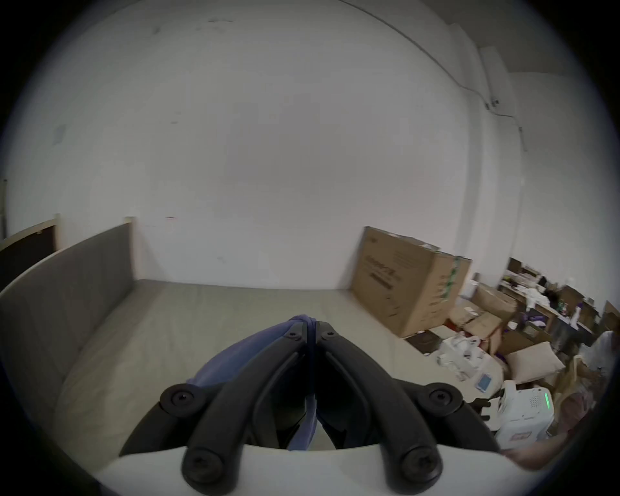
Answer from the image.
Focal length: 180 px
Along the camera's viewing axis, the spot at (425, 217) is 149.3 centimetres out.
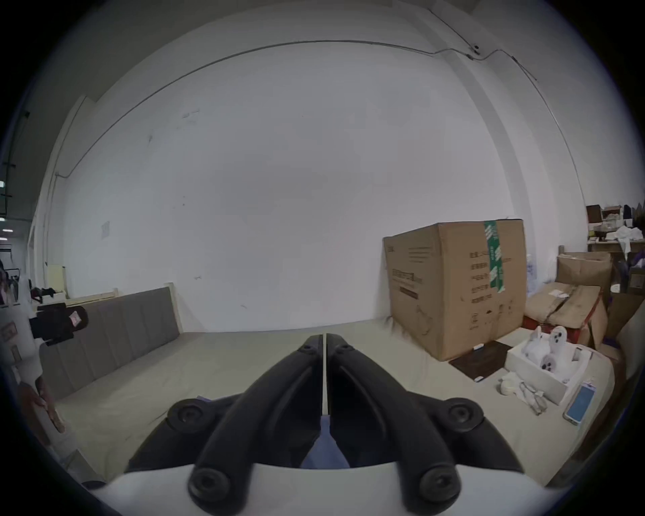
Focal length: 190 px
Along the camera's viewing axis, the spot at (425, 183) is 114.1 centimetres out.
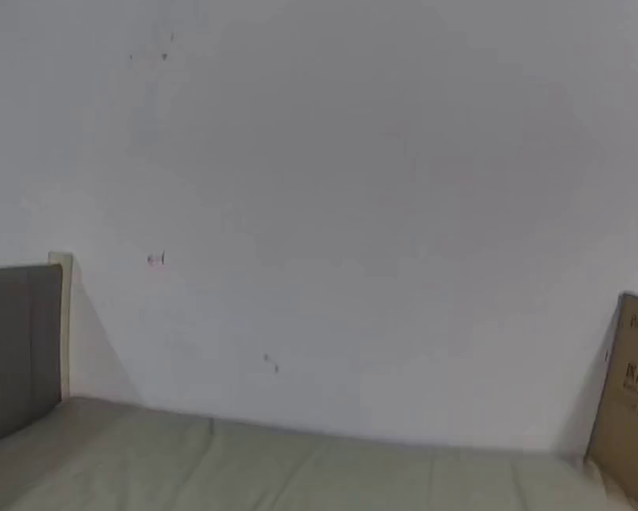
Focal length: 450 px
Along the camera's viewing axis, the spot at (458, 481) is 85.5 centimetres out.
